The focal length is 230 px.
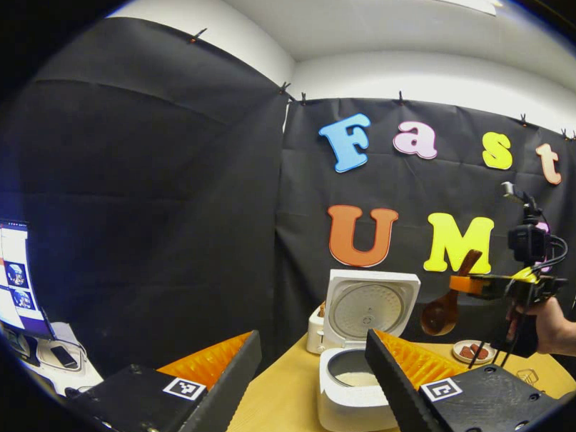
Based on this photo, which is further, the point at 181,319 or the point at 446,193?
the point at 446,193

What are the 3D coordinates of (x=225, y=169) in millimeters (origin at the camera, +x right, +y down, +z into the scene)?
(-249, -207, 854)

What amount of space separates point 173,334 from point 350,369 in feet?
2.024

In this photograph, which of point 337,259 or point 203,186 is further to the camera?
point 337,259

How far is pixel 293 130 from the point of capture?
1.133 metres

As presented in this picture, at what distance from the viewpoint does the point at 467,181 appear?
2.617 feet

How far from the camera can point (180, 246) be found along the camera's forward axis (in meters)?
0.718

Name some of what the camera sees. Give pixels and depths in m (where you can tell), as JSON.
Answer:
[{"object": "wooden spoon", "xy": [442, 310]}, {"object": "lit screen", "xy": [5, 274]}, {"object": "white rice cooker", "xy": [352, 393], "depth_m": 0.256}, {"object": "table", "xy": [280, 416]}]

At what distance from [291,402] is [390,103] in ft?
4.777

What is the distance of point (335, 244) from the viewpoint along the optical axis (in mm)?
996

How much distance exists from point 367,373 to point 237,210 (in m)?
0.803

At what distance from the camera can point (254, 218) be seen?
98.0 centimetres

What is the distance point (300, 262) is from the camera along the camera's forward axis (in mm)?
1021

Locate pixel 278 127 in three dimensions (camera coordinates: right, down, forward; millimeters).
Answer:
(-64, -508, 1075)

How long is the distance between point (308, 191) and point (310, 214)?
0.414 feet

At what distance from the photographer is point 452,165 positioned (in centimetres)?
83.5

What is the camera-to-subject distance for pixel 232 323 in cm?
84.7

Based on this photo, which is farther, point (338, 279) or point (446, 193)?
point (446, 193)
